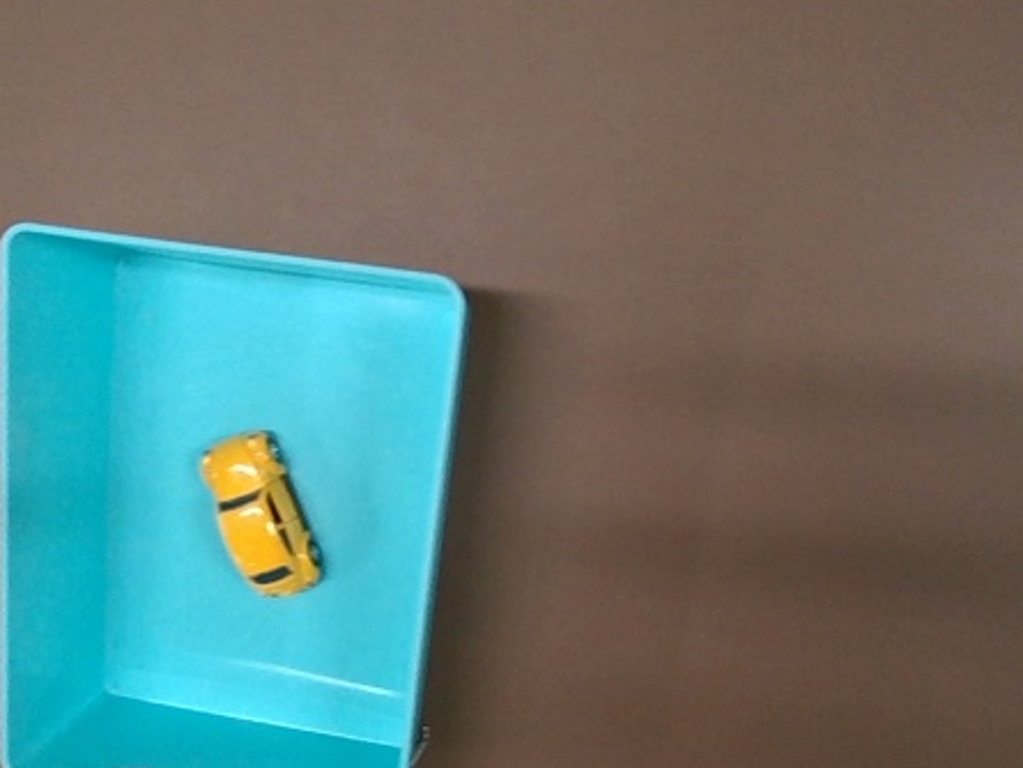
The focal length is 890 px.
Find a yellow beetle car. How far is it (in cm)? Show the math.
Pixel: (263, 527)
Edges: (229, 437), (289, 594)
Span in the image = sqrt((289 - 229)**2 + (594 - 437)**2) = 168 px
True span ~ 10.4 cm
Depth = focal length * true span / span in the image = 890 * 10.4 / 168 = 55.1 cm
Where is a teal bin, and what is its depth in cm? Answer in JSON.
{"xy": [267, 711], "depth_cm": 60.8}
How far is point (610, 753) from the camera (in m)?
0.584
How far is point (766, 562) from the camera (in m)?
0.545
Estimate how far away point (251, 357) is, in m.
0.554
